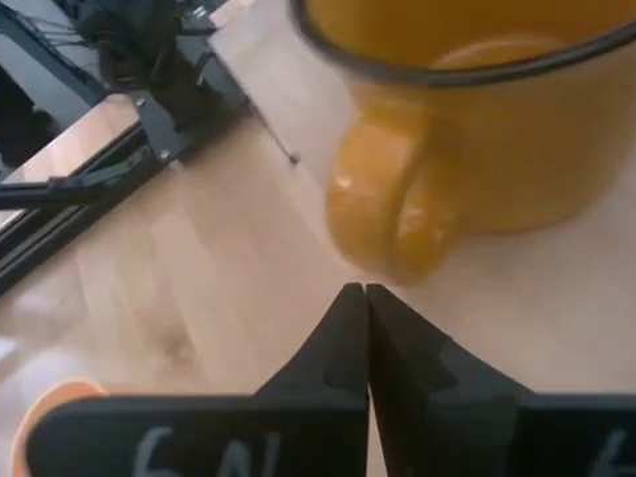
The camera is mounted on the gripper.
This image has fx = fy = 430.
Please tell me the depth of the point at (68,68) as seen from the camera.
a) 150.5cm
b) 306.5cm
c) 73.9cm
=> a)
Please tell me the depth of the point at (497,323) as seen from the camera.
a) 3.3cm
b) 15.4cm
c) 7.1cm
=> b)
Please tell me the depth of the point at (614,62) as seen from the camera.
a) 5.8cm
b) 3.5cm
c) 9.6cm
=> c)
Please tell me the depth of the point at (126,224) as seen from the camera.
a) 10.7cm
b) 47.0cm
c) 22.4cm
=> b)
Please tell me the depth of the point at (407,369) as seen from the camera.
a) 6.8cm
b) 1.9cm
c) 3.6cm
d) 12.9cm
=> a)
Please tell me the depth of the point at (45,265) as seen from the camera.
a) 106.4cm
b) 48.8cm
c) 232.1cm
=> b)
